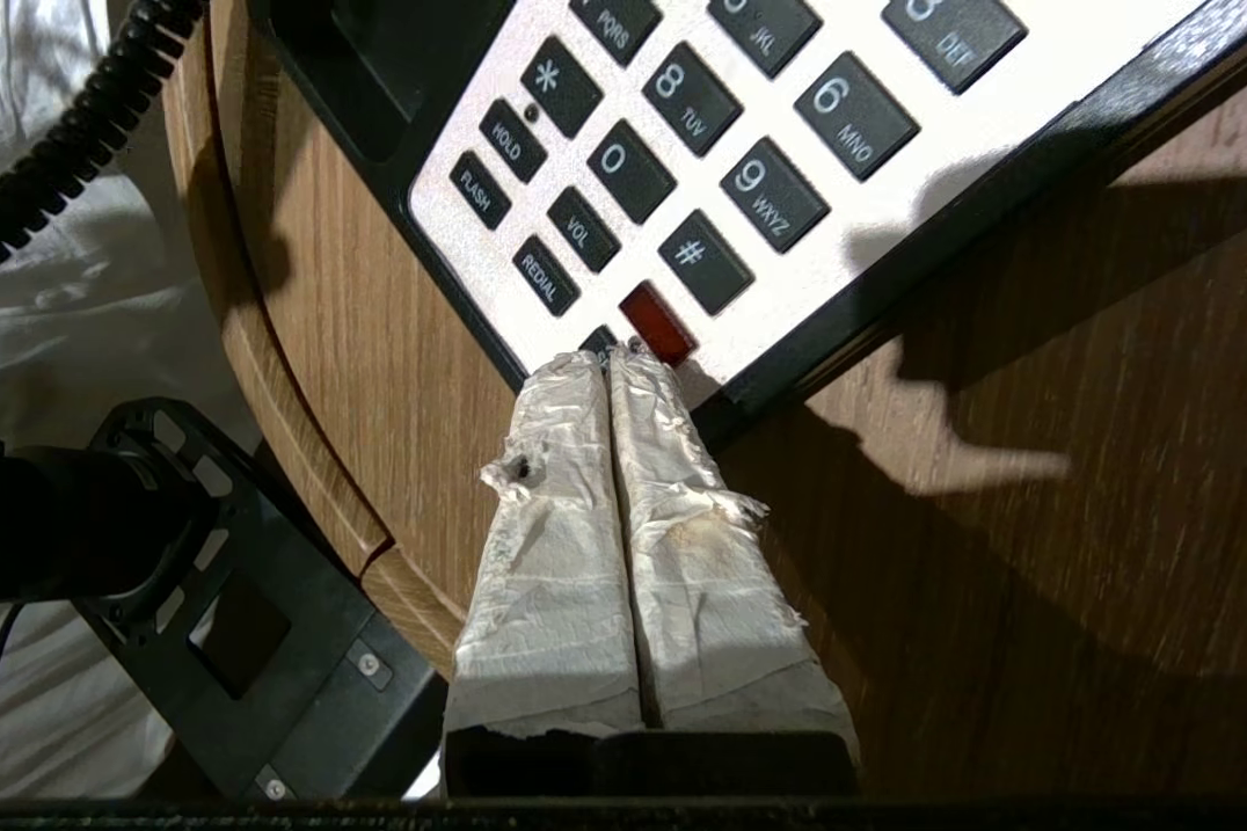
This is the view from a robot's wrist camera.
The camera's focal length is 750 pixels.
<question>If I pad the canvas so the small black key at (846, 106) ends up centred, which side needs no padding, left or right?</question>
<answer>left</answer>
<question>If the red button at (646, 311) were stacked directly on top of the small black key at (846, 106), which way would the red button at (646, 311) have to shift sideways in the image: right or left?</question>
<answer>right</answer>
